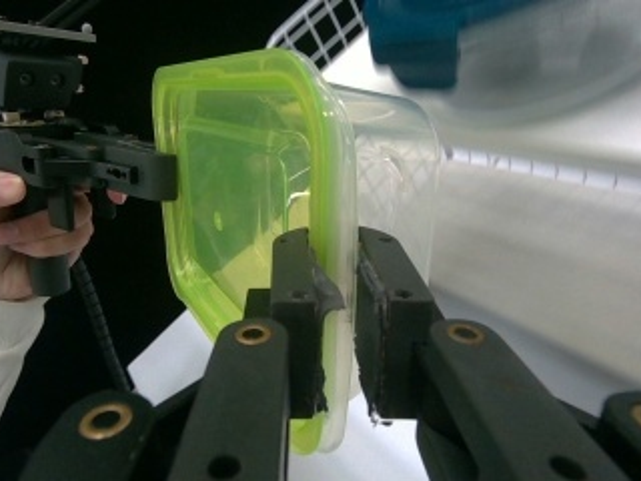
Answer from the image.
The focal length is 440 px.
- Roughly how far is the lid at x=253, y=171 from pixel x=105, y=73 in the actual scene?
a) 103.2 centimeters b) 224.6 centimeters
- a
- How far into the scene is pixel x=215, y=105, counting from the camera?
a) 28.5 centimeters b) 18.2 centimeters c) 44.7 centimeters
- b
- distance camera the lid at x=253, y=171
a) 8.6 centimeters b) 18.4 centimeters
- b
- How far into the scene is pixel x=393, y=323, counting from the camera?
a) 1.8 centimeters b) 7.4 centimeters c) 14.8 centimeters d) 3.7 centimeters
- b
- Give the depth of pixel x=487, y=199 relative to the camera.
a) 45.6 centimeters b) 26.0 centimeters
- a
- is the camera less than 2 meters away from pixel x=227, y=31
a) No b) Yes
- b
